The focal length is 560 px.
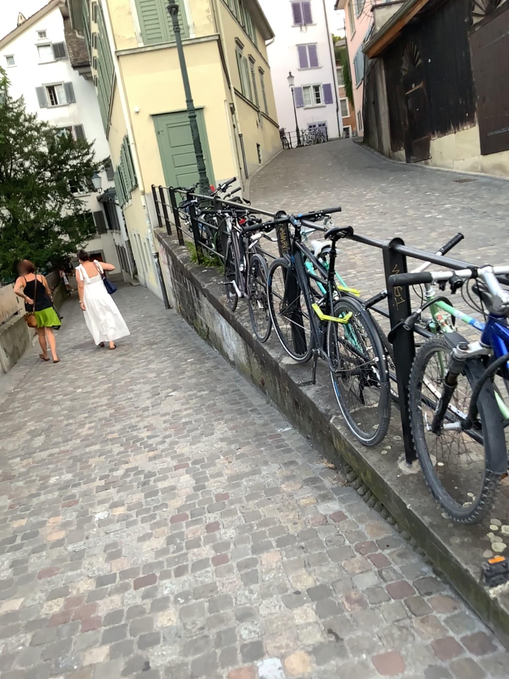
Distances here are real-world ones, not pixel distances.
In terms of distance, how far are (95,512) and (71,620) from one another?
3.20 feet

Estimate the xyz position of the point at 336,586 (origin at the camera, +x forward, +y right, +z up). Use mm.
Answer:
(2197, 318, -973)

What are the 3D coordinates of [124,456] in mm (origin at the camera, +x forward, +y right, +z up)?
(4070, -950, -861)

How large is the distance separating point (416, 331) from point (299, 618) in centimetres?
118

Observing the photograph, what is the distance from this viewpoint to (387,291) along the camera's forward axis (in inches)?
91.7

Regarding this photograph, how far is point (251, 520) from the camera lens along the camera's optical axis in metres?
2.81

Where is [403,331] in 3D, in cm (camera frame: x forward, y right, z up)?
(233, 61, 2)

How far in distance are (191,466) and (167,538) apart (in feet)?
2.80

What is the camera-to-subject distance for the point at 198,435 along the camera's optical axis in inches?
165

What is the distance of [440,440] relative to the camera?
2.31 metres

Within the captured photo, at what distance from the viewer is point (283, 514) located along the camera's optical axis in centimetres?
280

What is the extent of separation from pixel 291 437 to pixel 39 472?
1.85m

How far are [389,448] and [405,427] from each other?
0.18m

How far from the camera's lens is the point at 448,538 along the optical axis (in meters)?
2.04

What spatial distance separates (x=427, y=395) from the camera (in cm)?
225

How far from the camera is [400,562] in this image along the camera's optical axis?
226 cm

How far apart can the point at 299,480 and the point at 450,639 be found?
138cm

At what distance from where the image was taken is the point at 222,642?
79.4 inches

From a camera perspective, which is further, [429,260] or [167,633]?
[167,633]
